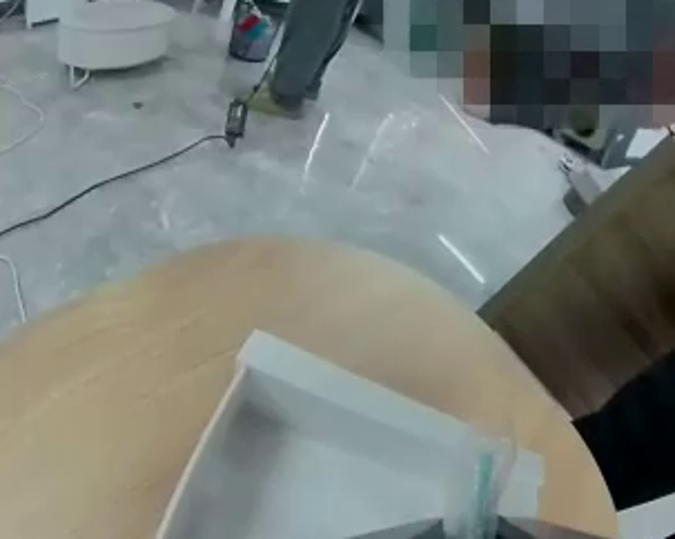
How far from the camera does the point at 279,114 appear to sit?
1.44m

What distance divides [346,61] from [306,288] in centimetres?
227.0

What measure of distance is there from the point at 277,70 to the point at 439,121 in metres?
1.10

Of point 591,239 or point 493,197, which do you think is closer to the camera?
point 591,239

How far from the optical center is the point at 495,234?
1424mm

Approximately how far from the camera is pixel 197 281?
279 mm

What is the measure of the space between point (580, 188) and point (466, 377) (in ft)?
7.80

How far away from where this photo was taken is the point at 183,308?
0.26 metres

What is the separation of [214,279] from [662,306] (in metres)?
0.69

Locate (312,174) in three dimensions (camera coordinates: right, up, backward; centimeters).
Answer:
(-9.2, 33.2, -126.6)

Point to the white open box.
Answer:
(308, 471)

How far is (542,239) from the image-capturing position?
1560 millimetres

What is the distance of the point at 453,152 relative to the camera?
1.81 meters

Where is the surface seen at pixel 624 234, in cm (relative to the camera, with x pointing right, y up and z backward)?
(48.8, 9.3, -45.9)

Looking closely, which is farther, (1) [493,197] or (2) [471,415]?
(1) [493,197]

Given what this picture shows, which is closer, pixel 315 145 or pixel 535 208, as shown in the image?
pixel 315 145

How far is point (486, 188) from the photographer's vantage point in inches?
66.74

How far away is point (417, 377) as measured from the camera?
0.904 ft
